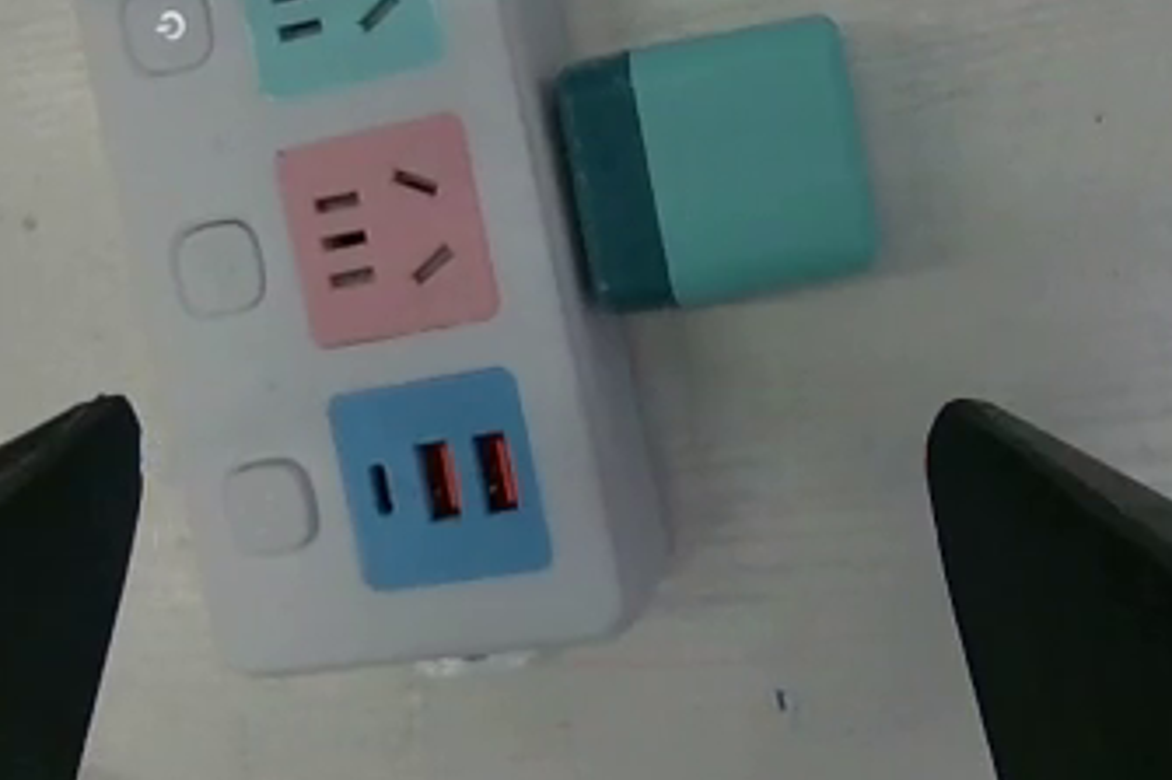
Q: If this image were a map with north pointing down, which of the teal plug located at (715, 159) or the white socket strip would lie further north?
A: The white socket strip
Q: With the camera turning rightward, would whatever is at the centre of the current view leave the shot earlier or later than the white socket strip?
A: Later
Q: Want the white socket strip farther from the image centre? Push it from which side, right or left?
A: Right
